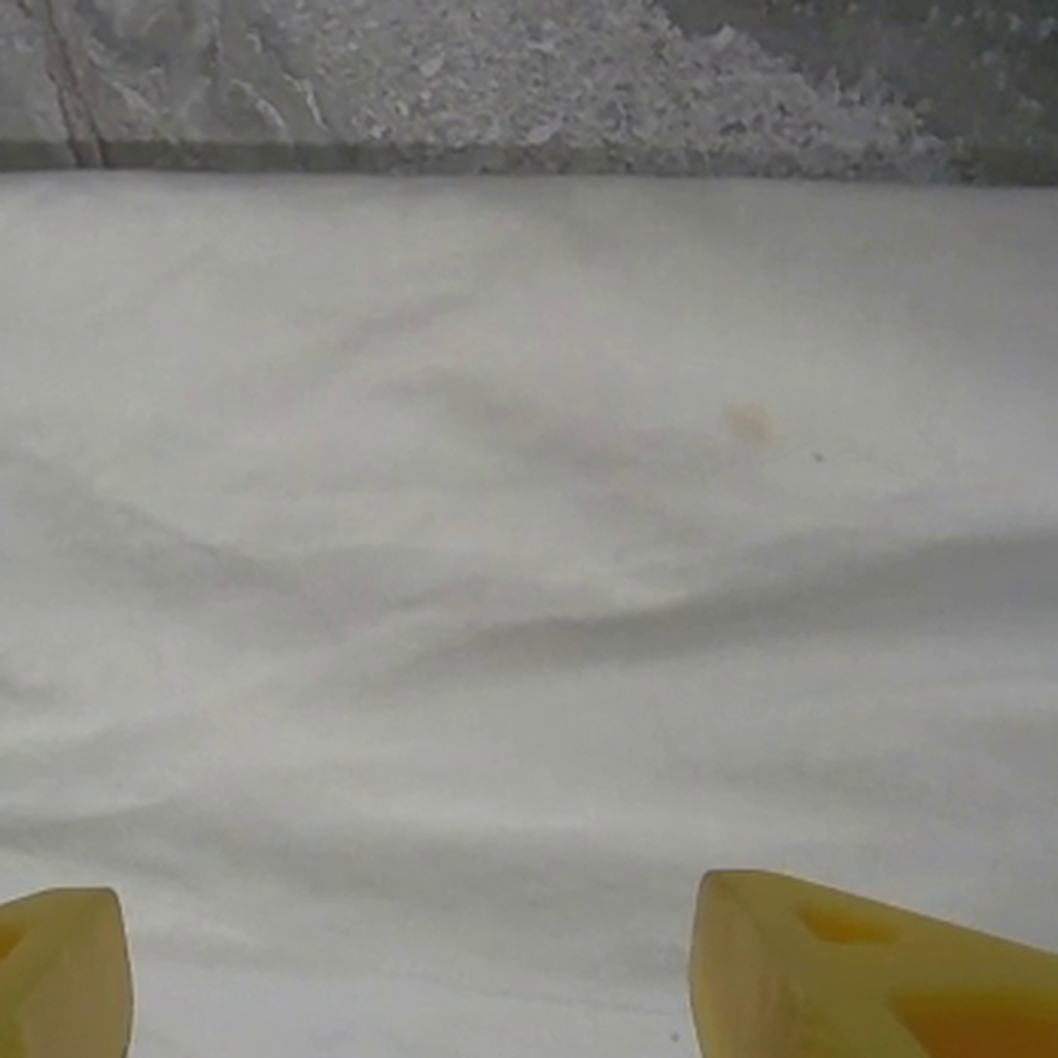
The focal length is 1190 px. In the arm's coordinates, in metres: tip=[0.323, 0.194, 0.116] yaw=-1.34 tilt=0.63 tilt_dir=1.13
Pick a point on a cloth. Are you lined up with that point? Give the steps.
Cloth: pixel (387, 576)
Spot straight below the gripper: (730, 673)
Offset right in the image ≈ -0.059 m
Offset up in the image ≈ 0.012 m
Image right, in the arm's axes = (cos(yaw), sin(yaw)) = (cos(-1.34), sin(-1.34)) = (0.229, -0.973)
Image up, in the arm's axes = (-sin(yaw), cos(yaw)) = (0.973, 0.229)
Move = offset right · image right + offset up · image up = -0.059 · (0.229, -0.973) + 0.012 · (0.973, 0.229) = (-0.002, 0.060) m
New position = tip + move = (0.323, 0.194) + (-0.002, 0.060) = (0.321, 0.254) m
Length of the move = √((-0.002)² + 0.060²) = 0.060 m
Lined up (within 0.02 m)? 0.060 ≥ 0.02, so no
